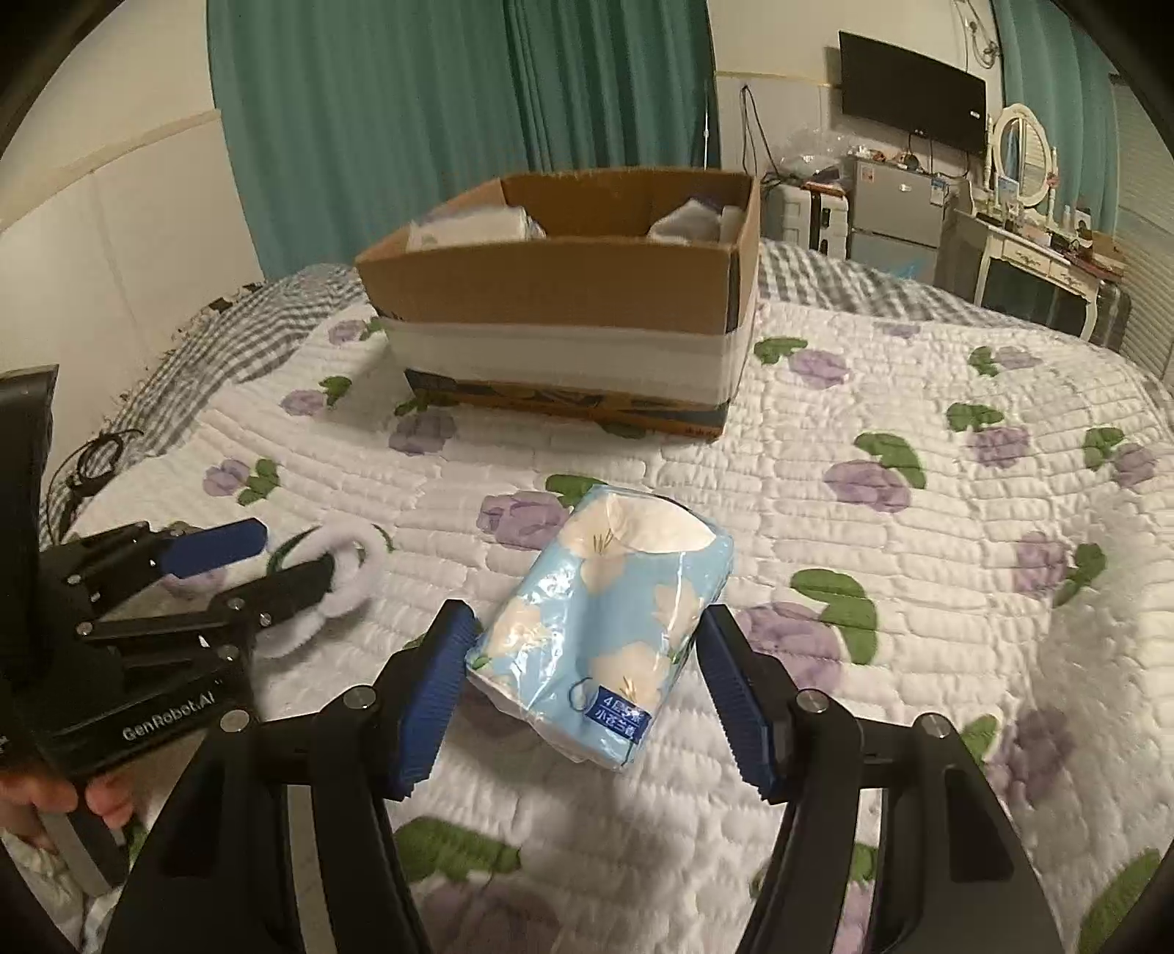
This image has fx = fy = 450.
Tell me the x, y and z of the blue flowered tissue pack as seen from the camera, in mm, with x right, y down, z forward. [0, 40, 107]
